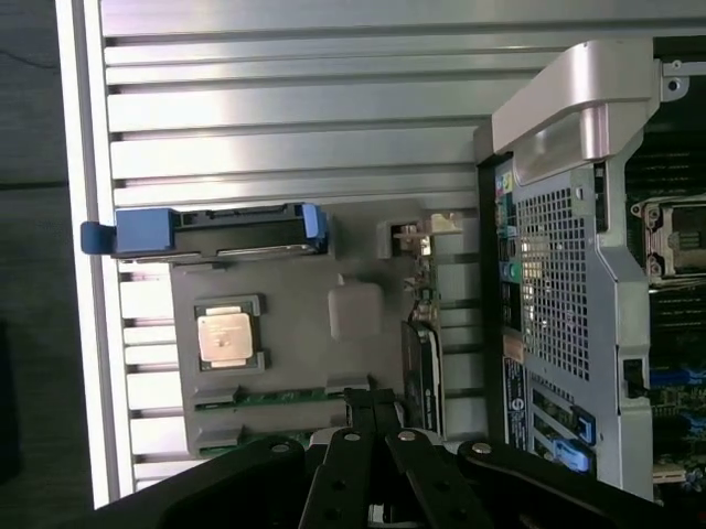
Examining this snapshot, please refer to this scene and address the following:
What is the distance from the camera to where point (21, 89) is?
1.20 metres

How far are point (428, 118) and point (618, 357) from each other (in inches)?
9.79

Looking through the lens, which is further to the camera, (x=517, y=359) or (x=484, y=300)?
(x=484, y=300)

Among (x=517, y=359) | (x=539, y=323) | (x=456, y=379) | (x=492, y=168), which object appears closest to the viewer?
(x=539, y=323)

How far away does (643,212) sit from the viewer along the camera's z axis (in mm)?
361

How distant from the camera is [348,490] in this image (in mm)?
81

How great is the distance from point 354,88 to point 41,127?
48.06 inches

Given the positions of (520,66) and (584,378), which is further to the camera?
(520,66)

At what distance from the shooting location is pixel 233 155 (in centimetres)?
37.2

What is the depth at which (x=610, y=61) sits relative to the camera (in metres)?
0.21

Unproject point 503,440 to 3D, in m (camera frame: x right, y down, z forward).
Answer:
(0.129, 0.146, 0.369)

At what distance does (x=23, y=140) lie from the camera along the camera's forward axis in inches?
47.09

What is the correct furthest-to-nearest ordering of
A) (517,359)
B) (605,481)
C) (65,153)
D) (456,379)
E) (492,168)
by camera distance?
(65,153), (456,379), (492,168), (517,359), (605,481)

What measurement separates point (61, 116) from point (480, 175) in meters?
1.29

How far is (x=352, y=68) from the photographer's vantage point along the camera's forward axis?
1.226ft

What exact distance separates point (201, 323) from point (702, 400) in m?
0.43

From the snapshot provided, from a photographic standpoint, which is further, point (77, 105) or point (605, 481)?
point (77, 105)

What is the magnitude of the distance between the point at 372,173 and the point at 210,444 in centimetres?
26.2

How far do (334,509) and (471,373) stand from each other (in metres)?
0.33

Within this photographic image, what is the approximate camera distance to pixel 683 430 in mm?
371

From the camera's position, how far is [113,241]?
0.22 meters

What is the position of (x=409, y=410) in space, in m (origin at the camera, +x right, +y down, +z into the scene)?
(0.045, 0.110, 0.338)

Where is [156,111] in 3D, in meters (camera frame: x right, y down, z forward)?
(-0.168, -0.135, 0.369)
